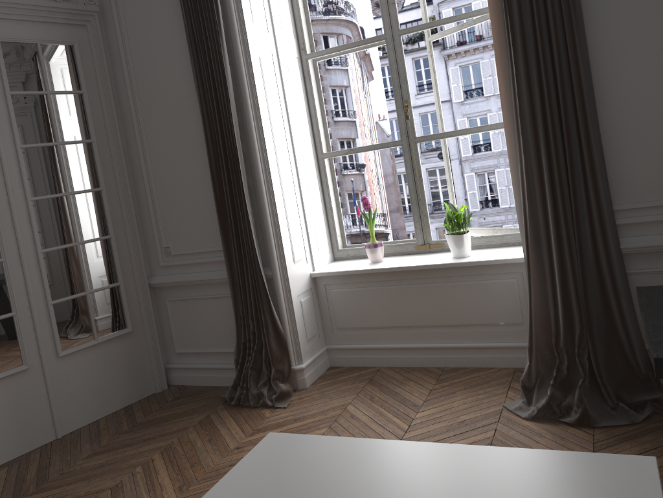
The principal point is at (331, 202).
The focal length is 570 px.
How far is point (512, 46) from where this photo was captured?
9.54 ft

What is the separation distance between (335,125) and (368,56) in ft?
3.00

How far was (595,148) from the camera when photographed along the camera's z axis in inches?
111

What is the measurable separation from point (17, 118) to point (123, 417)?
2.03m

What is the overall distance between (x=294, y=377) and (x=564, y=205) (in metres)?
2.01

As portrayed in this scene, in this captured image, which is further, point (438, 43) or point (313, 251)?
point (438, 43)

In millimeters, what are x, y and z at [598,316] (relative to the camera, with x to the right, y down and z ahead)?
(1329, 568, 2847)

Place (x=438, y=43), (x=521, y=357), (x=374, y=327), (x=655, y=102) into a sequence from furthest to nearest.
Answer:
(x=438, y=43) → (x=374, y=327) → (x=521, y=357) → (x=655, y=102)

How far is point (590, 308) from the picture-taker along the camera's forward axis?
9.25 feet

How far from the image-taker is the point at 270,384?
3664mm

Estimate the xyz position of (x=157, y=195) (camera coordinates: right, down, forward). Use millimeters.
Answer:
(-1245, -50, 4100)

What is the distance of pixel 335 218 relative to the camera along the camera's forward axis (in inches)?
172

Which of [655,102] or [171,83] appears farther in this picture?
[171,83]

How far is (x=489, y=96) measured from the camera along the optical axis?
255 inches

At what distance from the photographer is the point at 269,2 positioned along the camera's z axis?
3923 millimetres

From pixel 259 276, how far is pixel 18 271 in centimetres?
147

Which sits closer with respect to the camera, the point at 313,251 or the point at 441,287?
the point at 441,287

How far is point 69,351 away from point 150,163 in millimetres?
1357

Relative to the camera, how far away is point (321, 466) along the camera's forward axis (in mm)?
1300

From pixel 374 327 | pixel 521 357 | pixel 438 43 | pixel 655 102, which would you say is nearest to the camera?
pixel 655 102

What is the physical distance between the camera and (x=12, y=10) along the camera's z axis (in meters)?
3.58

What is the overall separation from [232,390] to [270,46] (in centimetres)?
229

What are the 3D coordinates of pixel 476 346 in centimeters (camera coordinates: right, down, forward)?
(91, 91, 361)
